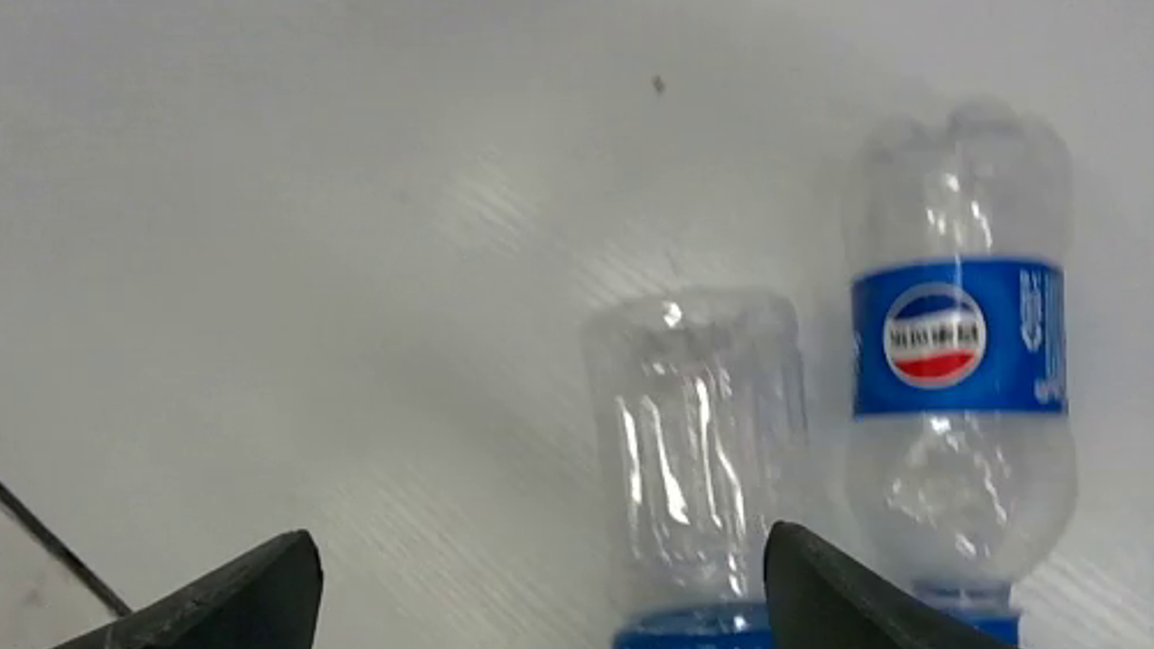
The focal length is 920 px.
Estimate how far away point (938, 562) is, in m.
0.252
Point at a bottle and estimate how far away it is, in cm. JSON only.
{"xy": [961, 474], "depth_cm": 24.1}
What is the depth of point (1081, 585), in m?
0.276
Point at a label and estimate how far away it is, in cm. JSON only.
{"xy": [954, 336], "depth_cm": 23.8}
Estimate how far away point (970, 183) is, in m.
0.244
